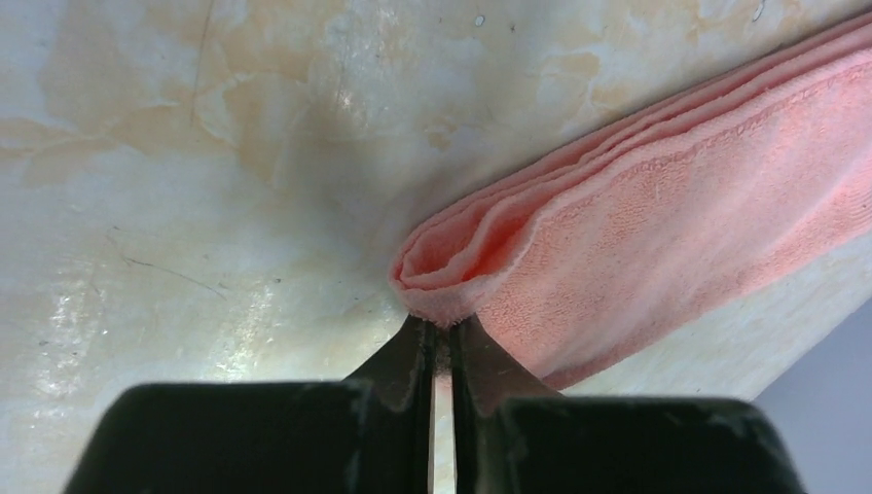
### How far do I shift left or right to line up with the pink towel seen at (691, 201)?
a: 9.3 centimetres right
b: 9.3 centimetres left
a

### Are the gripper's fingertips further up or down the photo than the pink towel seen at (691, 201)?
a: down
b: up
a

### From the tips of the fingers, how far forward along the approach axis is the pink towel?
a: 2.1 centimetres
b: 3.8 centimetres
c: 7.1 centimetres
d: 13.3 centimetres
b

